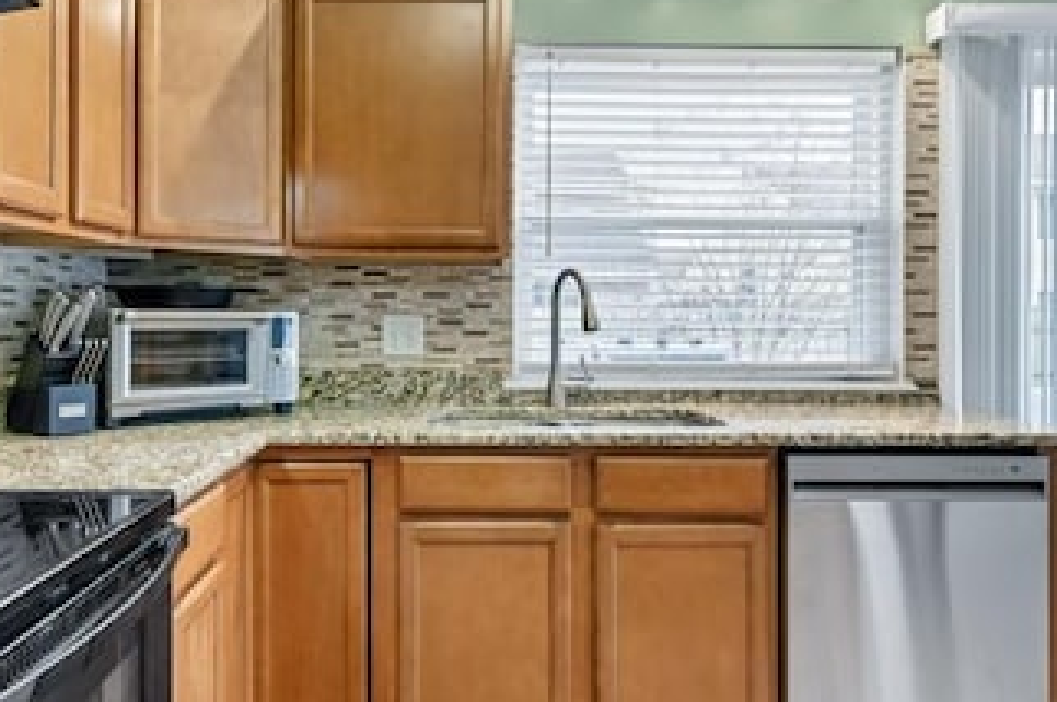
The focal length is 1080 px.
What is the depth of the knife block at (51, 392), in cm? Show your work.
Edges: (36, 335), (36, 436)
True size ≈ 22.9 cm
Size in the image = 436 - 335 = 101 px
Depth = focal length · true size / size in the image = 1080 · 22.9 / 101 = 244.9 cm
